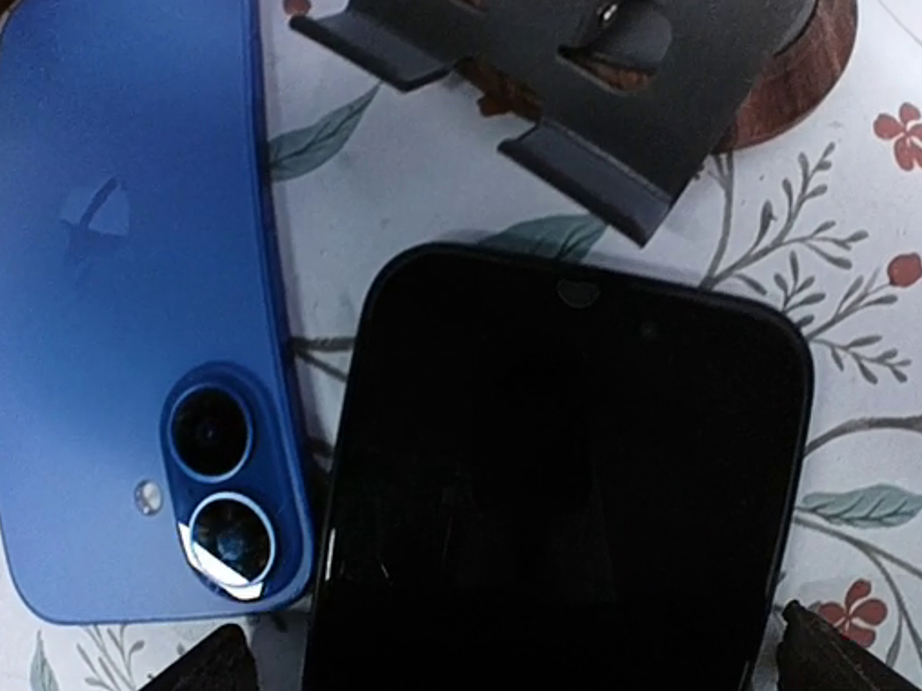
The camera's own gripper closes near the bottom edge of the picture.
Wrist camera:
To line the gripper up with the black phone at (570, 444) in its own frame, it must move 3.5 cm up.
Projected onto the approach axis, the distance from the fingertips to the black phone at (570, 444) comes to 1.3 cm.
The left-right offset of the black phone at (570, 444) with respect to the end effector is 0.8 cm right.
